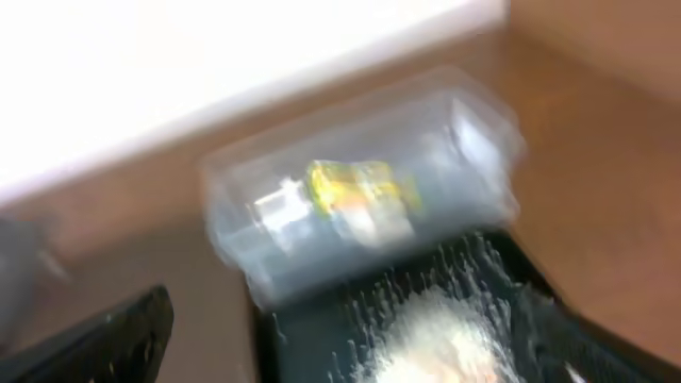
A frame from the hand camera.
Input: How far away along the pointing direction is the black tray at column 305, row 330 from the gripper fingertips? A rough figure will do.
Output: Looks like 0.18 metres.
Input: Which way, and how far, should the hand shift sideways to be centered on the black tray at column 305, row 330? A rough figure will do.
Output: 0.03 metres to the left to line up with the black tray at column 305, row 330.
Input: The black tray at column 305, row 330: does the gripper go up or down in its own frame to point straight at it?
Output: In the end effector's frame, the vertical direction toward the black tray at column 305, row 330 is down.
